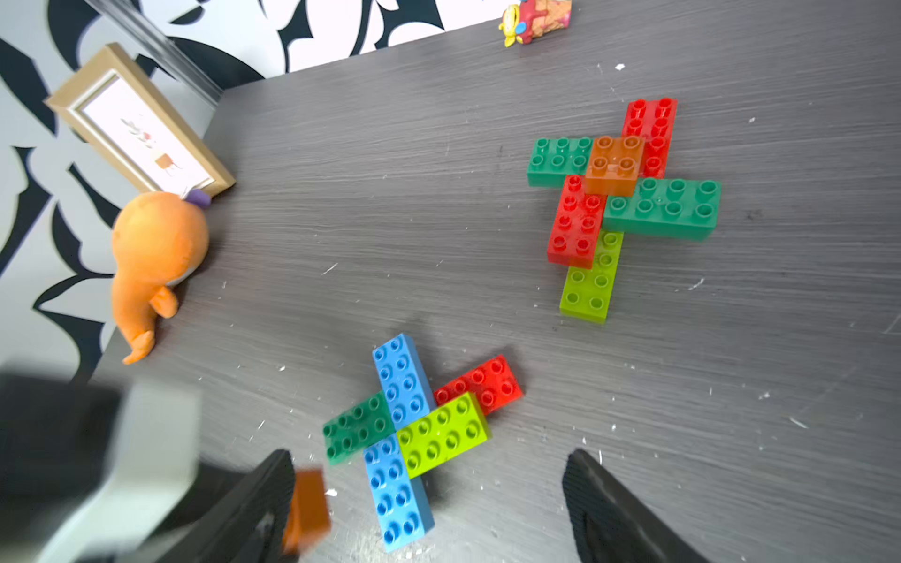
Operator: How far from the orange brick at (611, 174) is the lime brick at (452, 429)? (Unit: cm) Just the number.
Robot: 20.0
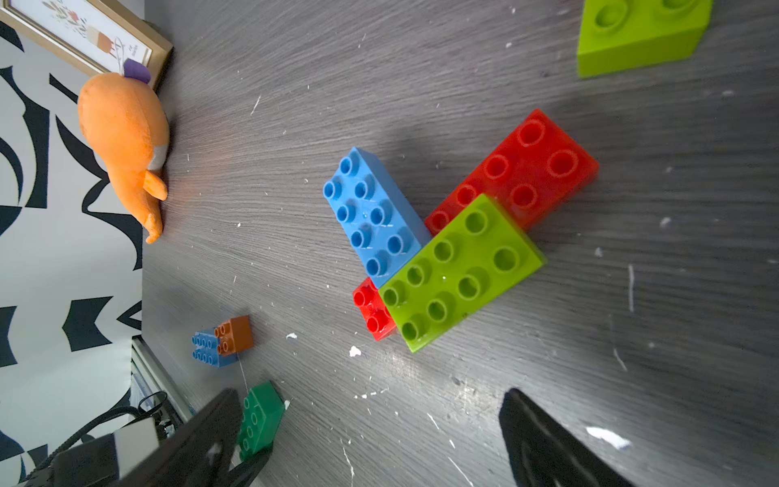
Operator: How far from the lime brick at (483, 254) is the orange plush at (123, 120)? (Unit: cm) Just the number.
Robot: 50.3
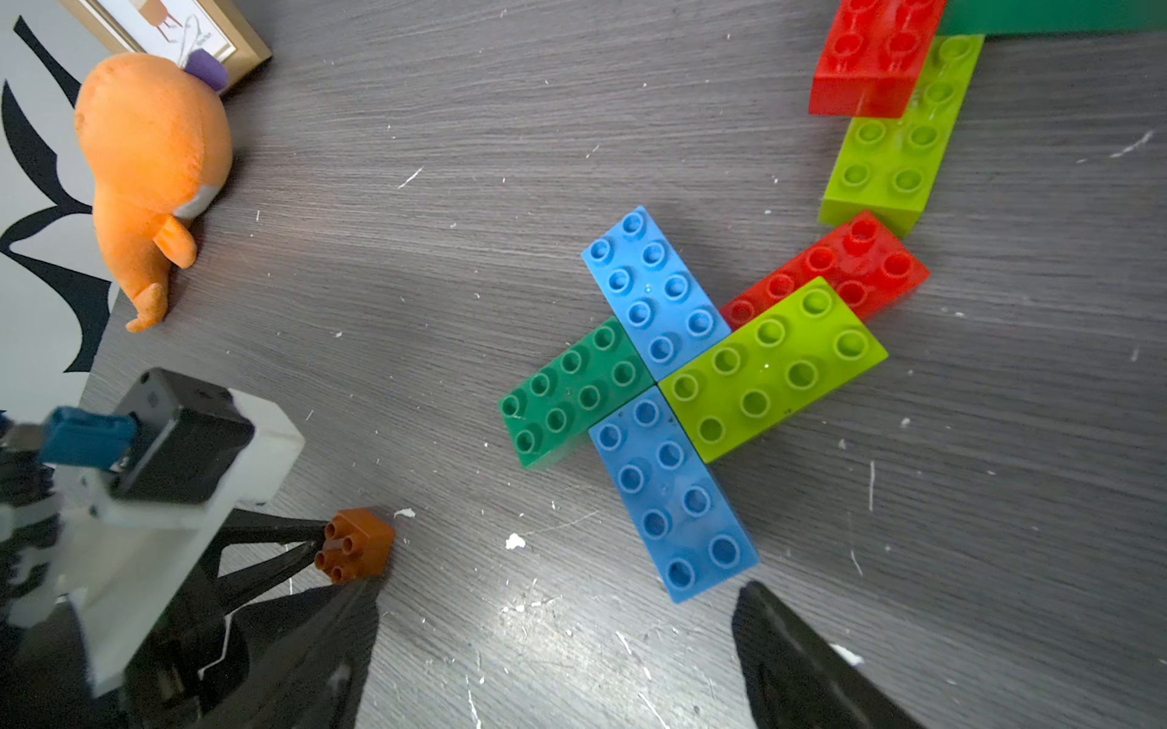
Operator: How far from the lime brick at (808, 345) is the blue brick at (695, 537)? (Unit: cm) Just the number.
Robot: 7.0
